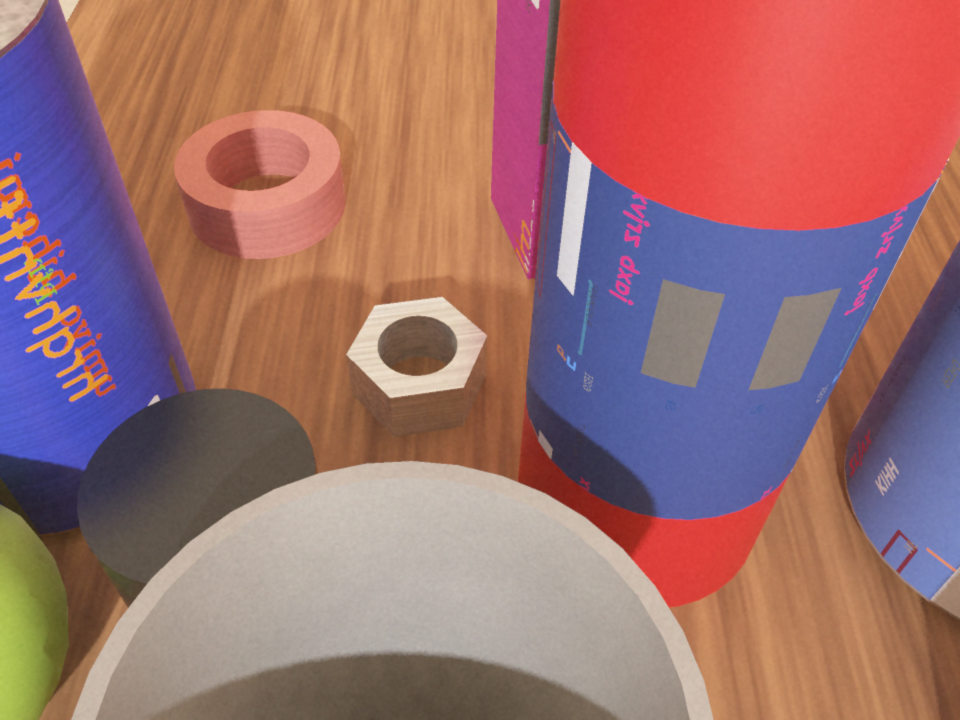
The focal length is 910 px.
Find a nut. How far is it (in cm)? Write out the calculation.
Position in the image: (412, 339)
Edge pixels: (350, 375), (485, 358)
Span in pixels = √((485 − 350)² + (375 − 358)²) = 136 px
True span ≈ 3.5 cm
Distance from the camera = focal length × true span ÷ span in pixels = 910 × 3.5 ÷ 136 = 23.4 cm
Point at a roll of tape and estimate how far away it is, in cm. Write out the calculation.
Position in the image: (267, 211)
Edge pixels: (182, 197), (341, 171)
Span in pixels = √((341 − 182)² + (197 − 171)²) = 161 px
True span ≈ 4.8 cm
Distance from the camera = focal length × true span ÷ span in pixels = 910 × 4.8 ÷ 161 = 27.1 cm
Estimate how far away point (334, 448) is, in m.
0.236
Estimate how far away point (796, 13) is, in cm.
10.0
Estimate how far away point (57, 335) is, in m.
0.175
